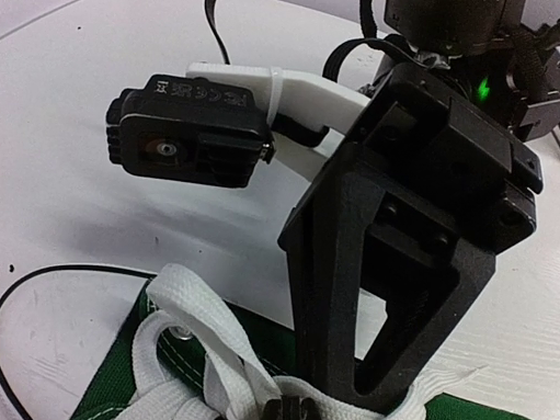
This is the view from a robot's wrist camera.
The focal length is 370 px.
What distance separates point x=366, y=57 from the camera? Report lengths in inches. 16.7
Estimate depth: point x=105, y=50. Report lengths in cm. 32.8
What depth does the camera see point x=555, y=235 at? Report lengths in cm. 26.8
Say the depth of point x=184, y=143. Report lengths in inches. 4.6
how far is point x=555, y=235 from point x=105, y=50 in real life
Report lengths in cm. 46.2
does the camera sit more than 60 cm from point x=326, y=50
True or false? false
